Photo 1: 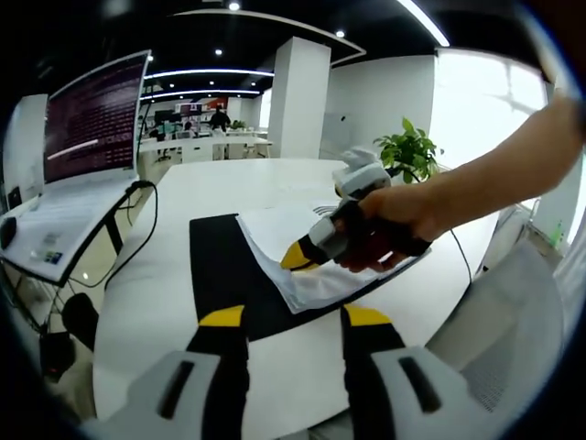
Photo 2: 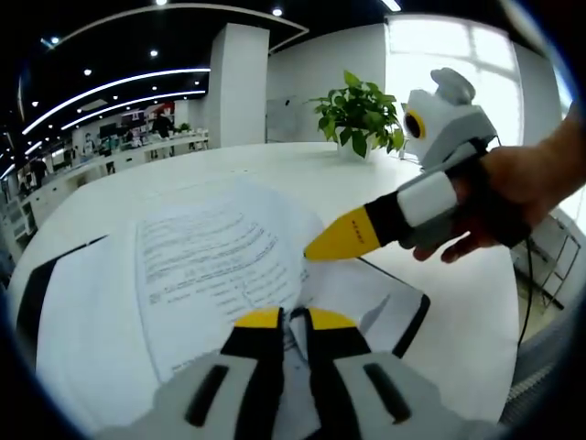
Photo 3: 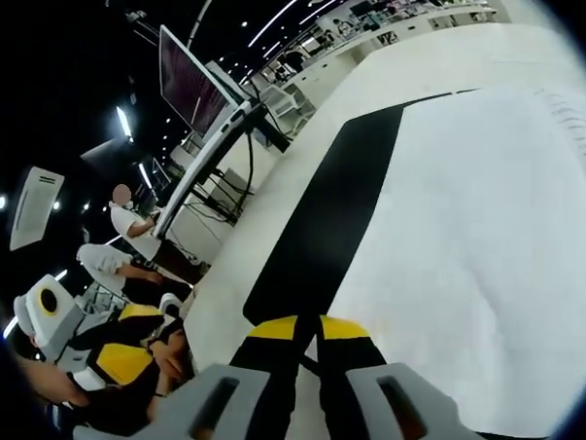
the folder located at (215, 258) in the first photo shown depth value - 30.6 cm
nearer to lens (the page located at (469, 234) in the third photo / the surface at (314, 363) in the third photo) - The page located at (469, 234) in the third photo
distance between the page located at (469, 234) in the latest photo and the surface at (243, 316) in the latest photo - 21.0 cm
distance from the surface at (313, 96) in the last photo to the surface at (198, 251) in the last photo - 225.6 cm
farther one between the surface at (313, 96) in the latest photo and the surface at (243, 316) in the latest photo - The surface at (313, 96) in the latest photo
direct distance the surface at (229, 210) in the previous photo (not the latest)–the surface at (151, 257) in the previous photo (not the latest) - 12.7 cm
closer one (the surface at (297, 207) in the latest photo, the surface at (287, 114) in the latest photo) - The surface at (297, 207) in the latest photo
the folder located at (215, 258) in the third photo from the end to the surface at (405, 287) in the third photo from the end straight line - 32.9 cm
